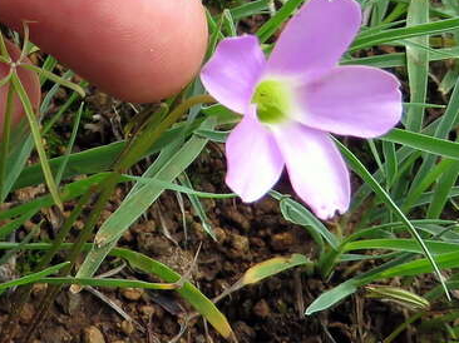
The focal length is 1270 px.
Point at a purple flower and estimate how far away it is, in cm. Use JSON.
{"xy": [301, 104], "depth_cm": 17.3}
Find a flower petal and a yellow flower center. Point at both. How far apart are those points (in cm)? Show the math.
Flower petal: pixel (351, 102), depth: about 16.9 cm
Yellow flower center: pixel (272, 102), depth: about 17.7 cm
Offset in the image plane: about 1.0 cm
Depth offset = 17.7 - 16.9 = 0.8 cm
Distance = sqrt(offset in the image plane^2 + depth offset^2) = sqrt(1.0^2 + 0.8^2) = 1.3 cm
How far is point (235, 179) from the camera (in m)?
0.156
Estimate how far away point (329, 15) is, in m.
0.161
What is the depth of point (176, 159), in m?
0.195
